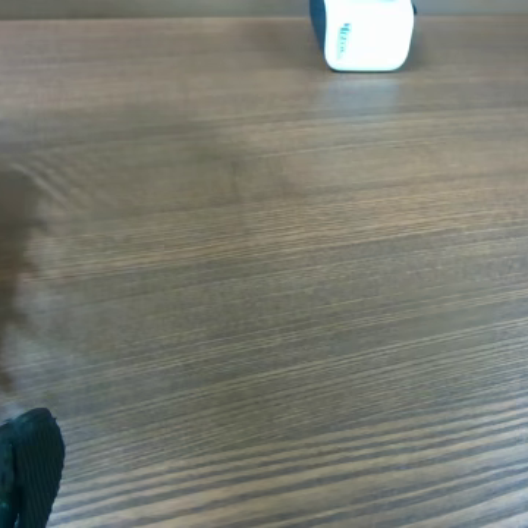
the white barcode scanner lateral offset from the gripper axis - right by 53 mm
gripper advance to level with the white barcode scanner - 439 mm
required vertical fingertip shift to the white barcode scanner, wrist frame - up by 77 mm
